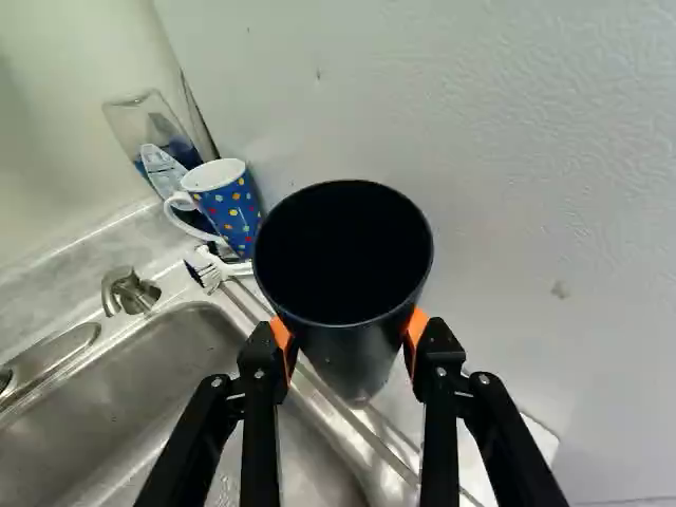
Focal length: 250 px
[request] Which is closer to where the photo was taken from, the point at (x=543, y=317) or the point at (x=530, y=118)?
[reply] The point at (x=530, y=118)
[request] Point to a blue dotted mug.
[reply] (x=232, y=207)
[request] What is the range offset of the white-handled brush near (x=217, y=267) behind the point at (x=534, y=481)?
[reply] 0.296 metres
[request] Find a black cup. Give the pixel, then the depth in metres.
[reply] (x=344, y=275), 0.179 metres
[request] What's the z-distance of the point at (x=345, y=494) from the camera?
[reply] 0.352 metres
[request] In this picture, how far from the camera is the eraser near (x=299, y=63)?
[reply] Can't see any eraser
